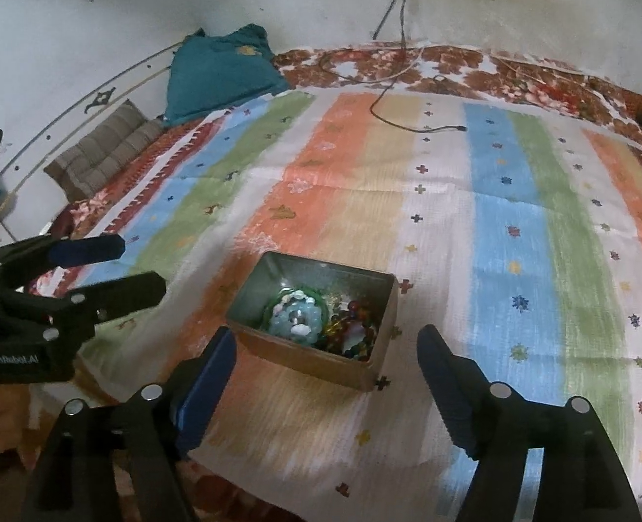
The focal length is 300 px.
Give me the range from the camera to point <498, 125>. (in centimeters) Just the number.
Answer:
51.7
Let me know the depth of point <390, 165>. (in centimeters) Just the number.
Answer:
47.2
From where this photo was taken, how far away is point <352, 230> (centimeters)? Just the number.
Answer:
39.5
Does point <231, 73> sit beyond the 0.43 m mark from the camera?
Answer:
Yes
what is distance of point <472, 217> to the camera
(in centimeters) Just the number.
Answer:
36.5
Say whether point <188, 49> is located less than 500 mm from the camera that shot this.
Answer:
No
